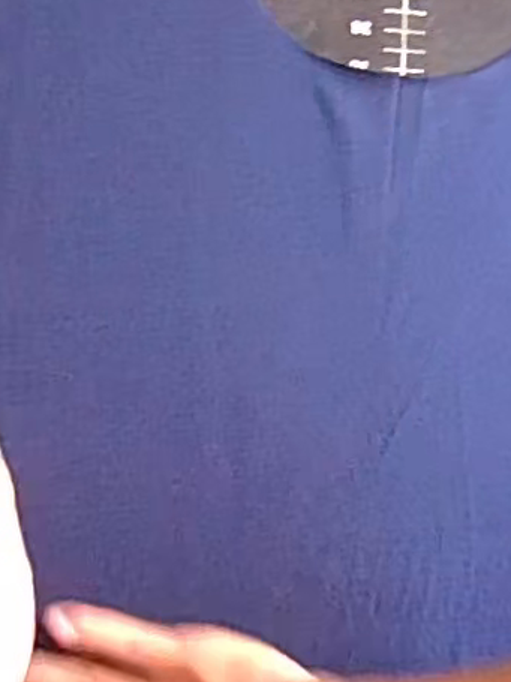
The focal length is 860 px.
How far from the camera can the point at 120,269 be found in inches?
17.07

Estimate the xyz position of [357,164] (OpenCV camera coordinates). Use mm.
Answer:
(52, -90, 427)

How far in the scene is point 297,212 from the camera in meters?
0.433

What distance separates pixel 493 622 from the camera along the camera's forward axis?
459 mm

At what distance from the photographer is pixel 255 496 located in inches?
17.72

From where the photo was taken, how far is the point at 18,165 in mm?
420

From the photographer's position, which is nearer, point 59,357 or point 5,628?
point 5,628

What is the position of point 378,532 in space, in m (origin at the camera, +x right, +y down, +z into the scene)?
(0.064, 0.097, 0.453)

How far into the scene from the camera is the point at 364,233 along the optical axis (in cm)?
43.3

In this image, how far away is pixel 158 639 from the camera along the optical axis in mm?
439

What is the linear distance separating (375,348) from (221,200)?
0.359 feet

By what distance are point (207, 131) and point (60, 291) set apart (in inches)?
4.24

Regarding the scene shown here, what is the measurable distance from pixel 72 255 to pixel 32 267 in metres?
0.020

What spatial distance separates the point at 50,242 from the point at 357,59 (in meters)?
0.179

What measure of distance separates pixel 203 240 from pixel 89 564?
0.548 feet

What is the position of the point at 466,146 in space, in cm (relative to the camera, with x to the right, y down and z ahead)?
(11.0, -10.2, 43.2)

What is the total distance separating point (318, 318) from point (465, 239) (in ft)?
0.287

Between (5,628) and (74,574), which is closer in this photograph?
(5,628)

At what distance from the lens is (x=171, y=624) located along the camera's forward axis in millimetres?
446

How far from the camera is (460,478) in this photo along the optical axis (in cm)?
45.3
